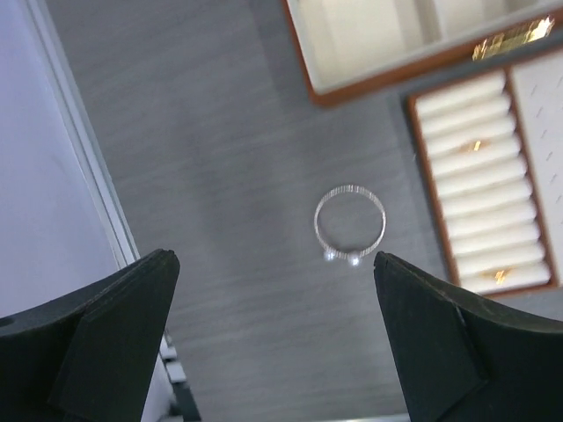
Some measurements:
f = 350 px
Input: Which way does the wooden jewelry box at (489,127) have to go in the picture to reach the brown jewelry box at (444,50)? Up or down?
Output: up
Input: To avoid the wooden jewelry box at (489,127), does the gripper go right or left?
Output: left
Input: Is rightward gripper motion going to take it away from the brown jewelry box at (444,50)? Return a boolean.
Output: false
